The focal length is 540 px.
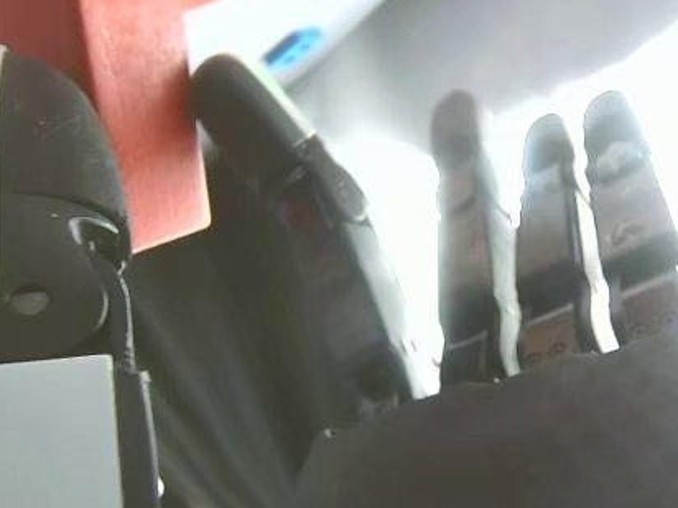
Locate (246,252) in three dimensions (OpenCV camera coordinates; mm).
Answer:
(-129, -1, 822)

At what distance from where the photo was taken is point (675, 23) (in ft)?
0.986

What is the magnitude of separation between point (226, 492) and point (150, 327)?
251mm

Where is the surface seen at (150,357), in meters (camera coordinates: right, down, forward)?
(-0.237, 0.135, 0.753)

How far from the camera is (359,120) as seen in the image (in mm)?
513

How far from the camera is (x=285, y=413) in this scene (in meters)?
0.838

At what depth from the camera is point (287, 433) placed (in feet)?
2.748

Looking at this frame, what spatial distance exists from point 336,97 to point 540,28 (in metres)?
0.208

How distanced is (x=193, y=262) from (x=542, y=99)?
54.5 cm

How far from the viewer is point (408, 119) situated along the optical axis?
47.3cm

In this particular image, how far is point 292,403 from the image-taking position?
0.844 metres

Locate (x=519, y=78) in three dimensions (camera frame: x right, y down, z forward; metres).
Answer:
(0.127, -0.126, 0.379)

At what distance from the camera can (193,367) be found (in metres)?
0.775

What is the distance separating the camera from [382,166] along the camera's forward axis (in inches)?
21.08

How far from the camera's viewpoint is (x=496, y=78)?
1.285 ft
